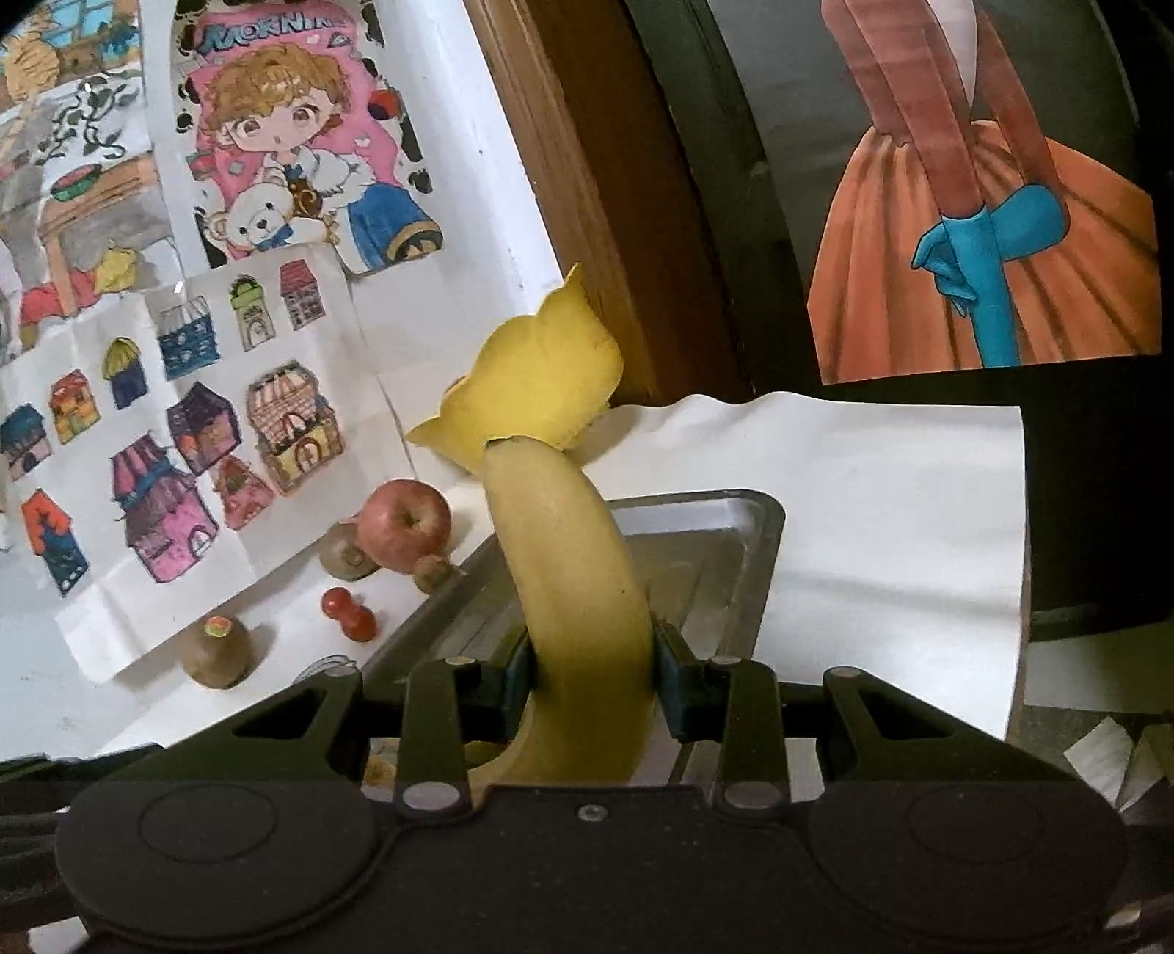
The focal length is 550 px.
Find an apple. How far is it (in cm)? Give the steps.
Pixel: (405, 518)
Edges: (380, 565), (428, 485)
Apparent size = √((428 − 380)² + (565 − 485)²) = 93 px
Real size ≈ 7.0 cm
Depth = focal length × real size ÷ apparent size = 550 × 7.0 ÷ 93 = 41.4 cm
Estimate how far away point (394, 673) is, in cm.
28.5
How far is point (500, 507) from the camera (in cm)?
13.9
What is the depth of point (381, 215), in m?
0.473
